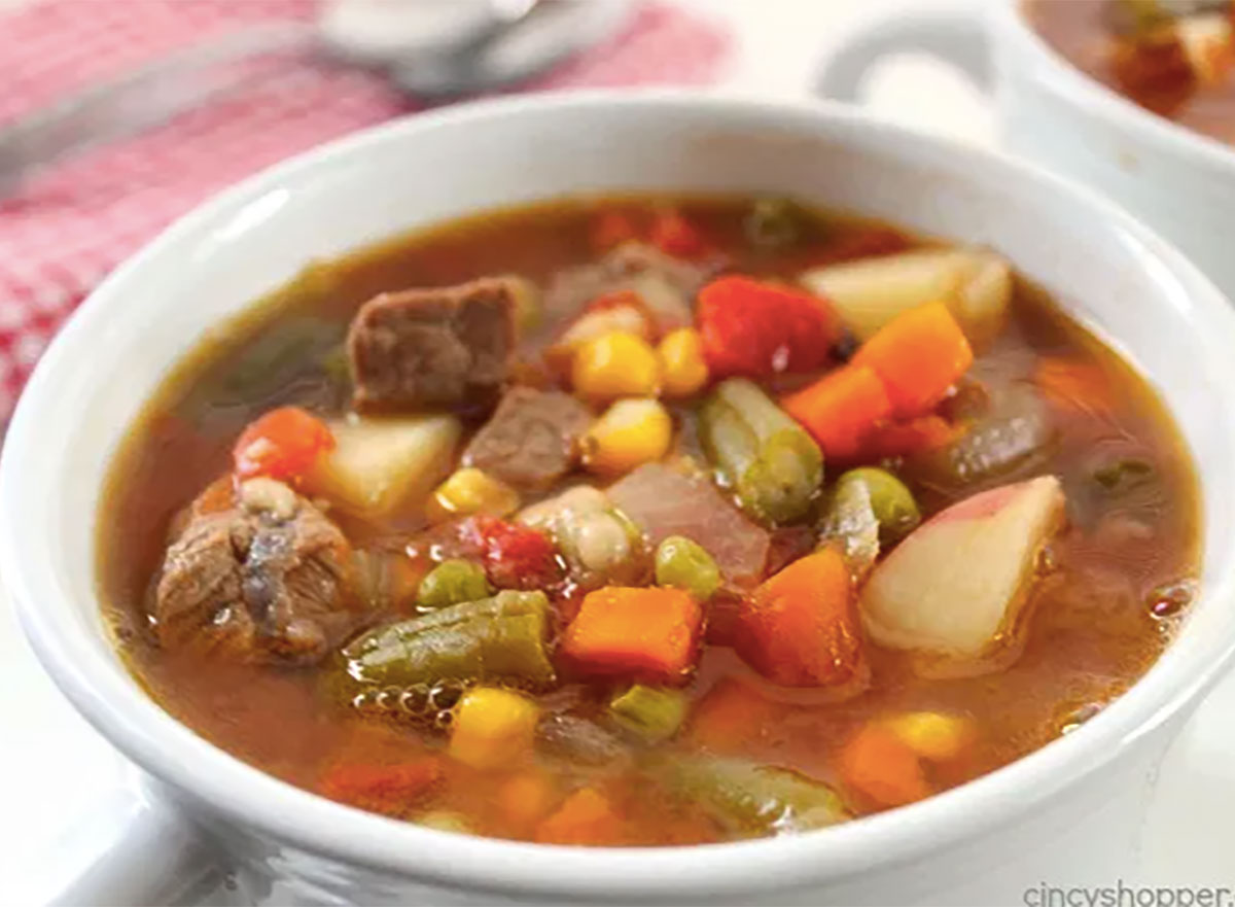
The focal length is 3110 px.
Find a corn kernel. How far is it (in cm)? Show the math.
Position in the image: (615, 368)
Edges: (570, 370), (660, 368)
Apparent size = √((660 − 570)² + (370 − 368)²) = 90 px
Actual size ≈ 1.1 cm
Depth = focal length × actual size / apparent size = 3110 × 1.1 / 90 = 38.0 cm
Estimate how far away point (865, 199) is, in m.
0.426
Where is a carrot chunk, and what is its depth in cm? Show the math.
Position in the image: (635, 633)
Edges: (562, 637), (699, 629)
Apparent size = √((699 − 562)² + (637 − 629)²) = 137 px
Actual size ≈ 1.5 cm
Depth = focal length × actual size / apparent size = 3110 × 1.5 / 137 = 34.1 cm
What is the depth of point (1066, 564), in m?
0.364
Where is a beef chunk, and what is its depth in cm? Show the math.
Position in the image: (257, 578)
Edges: (159, 582), (351, 578)
Apparent size = √((351 − 159)² + (582 − 578)²) = 192 px
Actual size ≈ 2.2 cm
Depth = focal length × actual size / apparent size = 3110 × 2.2 / 192 = 35.6 cm
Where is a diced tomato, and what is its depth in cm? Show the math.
Position in the image: (764, 327)
Edges: (697, 320), (838, 337)
Apparent size = √((838 − 697)² + (337 − 320)²) = 142 px
Actual size ≈ 1.8 cm
Depth = focal length × actual size / apparent size = 3110 × 1.8 / 142 = 39.4 cm
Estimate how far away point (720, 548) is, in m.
0.365
